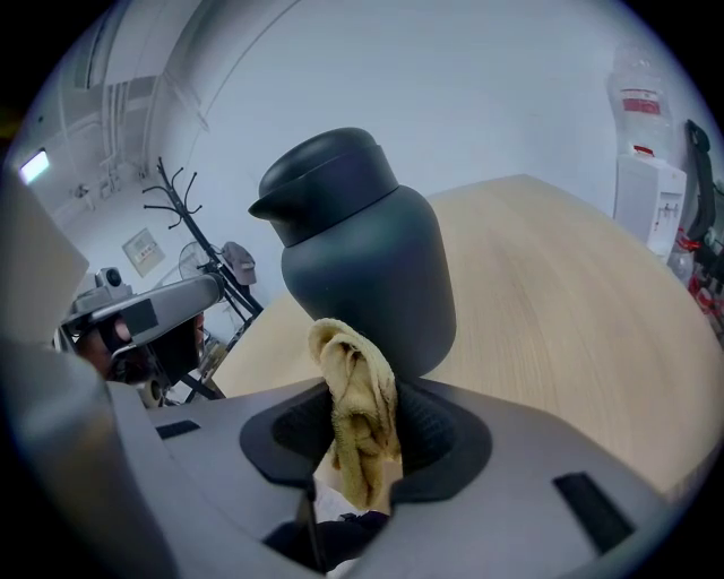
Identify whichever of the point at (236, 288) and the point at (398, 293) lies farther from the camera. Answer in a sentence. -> Out of the point at (236, 288) and the point at (398, 293), the one further from the camera is the point at (236, 288).
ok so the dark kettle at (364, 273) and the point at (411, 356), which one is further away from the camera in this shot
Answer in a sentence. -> Depth comparison of the dark kettle at (364, 273) and the point at (411, 356): the farther is the point at (411, 356).
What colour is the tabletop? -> The tabletop is light beige.
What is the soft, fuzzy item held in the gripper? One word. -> Cloth
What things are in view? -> A kettle, a cloth held in a gripper, a table, a coat rack with a cap, and a water dispenser are in view.
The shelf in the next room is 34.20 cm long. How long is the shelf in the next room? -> 34.20 cm
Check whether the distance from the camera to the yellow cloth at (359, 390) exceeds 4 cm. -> Yes
